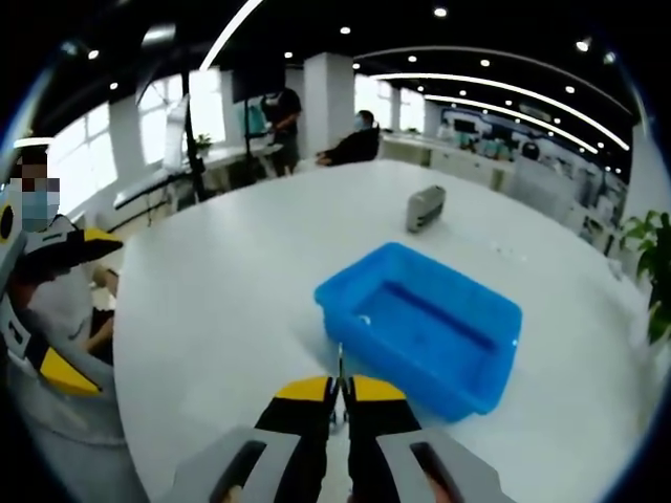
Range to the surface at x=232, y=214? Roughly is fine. Approx. 467 mm
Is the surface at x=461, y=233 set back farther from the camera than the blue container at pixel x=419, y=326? Yes
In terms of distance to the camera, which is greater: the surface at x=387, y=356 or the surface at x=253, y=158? The surface at x=253, y=158
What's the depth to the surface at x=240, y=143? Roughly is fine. Approx. 2999 mm
